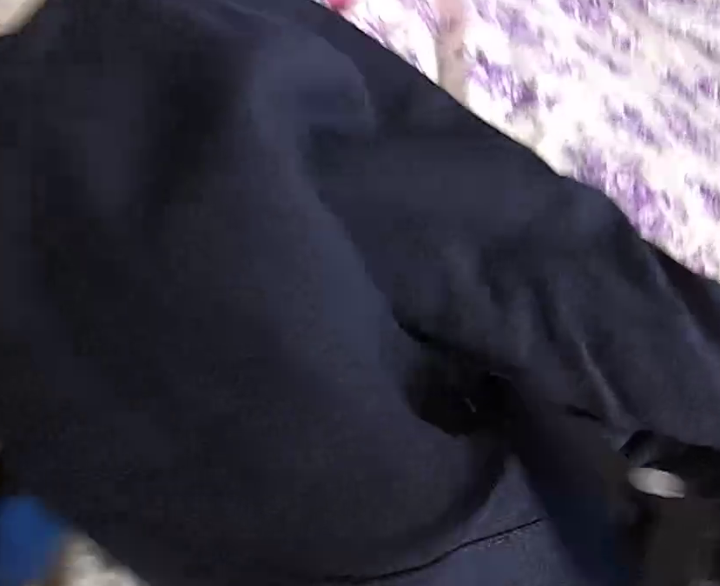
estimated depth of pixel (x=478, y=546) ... 87 mm
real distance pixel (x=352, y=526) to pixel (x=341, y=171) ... 83 mm
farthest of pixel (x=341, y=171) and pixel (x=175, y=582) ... pixel (x=341, y=171)
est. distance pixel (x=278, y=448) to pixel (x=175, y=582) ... 31 mm
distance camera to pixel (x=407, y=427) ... 88 mm
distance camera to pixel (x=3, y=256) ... 72 mm
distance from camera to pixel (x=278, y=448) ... 76 mm
